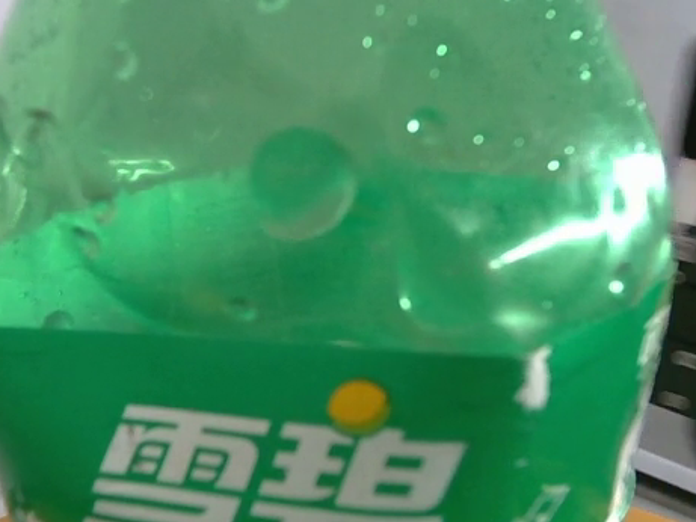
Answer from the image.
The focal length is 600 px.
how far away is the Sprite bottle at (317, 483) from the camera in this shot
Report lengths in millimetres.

36 mm

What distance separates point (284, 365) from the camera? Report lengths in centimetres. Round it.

4 cm

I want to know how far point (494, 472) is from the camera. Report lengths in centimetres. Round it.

4 cm

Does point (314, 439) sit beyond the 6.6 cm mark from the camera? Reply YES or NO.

NO

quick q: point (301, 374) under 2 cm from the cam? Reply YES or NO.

NO

